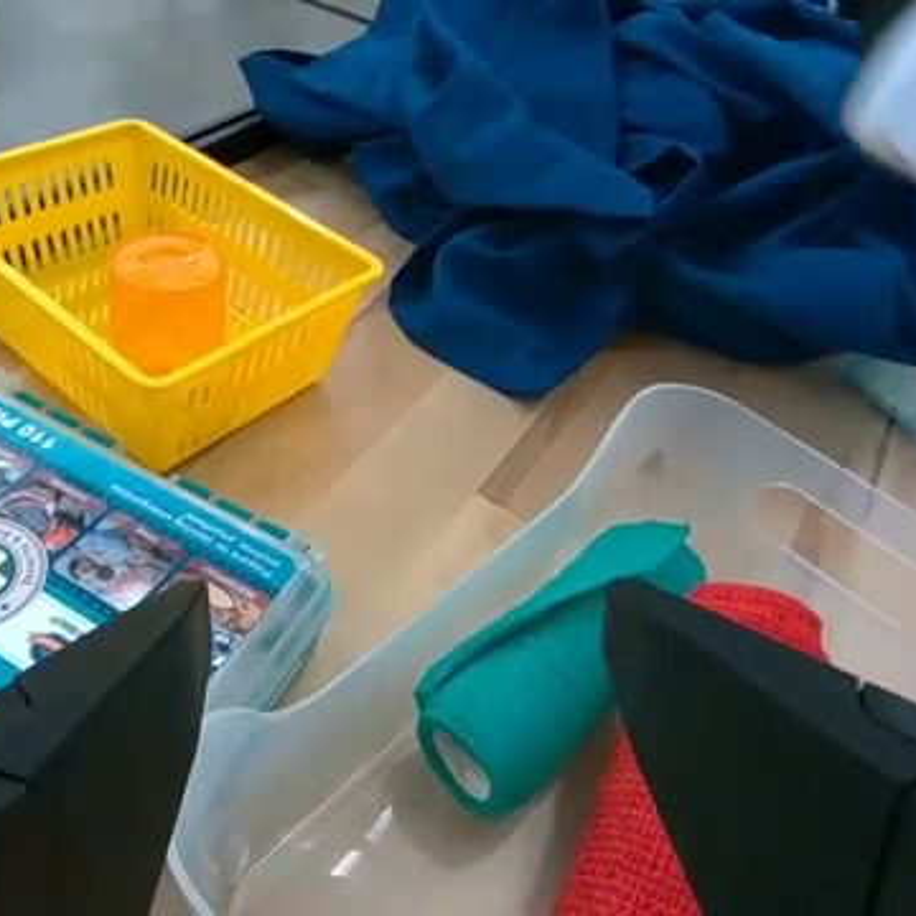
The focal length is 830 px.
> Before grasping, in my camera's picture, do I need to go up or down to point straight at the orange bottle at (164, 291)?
up
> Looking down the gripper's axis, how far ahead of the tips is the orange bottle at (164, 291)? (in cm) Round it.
about 19 centimetres
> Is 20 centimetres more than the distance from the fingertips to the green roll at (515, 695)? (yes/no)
yes
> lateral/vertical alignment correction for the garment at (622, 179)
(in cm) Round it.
right by 11 centimetres; up by 5 centimetres
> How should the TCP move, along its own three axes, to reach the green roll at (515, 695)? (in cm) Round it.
right by 3 centimetres; down by 7 centimetres; forward by 8 centimetres
